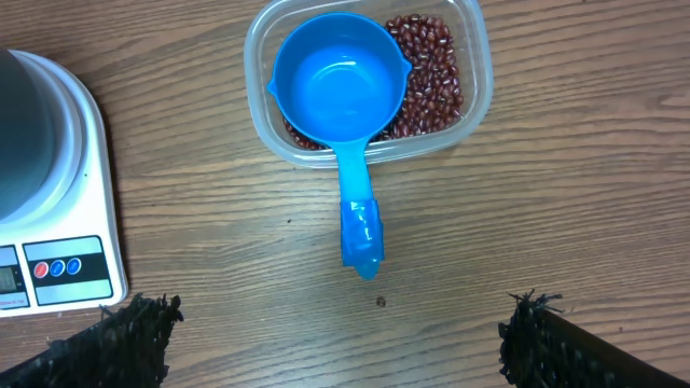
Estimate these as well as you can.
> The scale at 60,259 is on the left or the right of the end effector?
left
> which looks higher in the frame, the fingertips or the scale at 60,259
The scale at 60,259
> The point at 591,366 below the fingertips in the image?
Yes
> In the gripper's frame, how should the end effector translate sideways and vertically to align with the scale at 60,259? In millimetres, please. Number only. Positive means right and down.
-237, 101
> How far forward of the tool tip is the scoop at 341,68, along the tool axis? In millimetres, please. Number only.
211
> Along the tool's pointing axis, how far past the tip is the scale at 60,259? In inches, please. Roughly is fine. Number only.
7
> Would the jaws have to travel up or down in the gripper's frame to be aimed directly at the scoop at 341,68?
up
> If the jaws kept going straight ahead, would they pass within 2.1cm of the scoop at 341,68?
No
